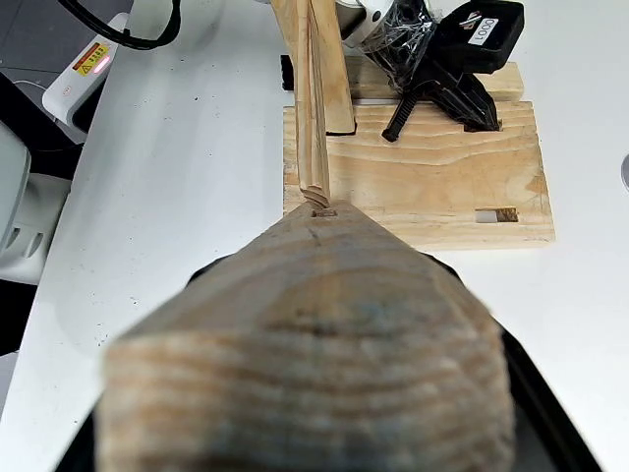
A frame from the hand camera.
3D distance between pixel <110, 200> and pixel <121, 33> (cm)	15.9
depth to pixel <121, 33> (cm)	28.3
distance from camera to pixel <110, 200> (cm)	28.9
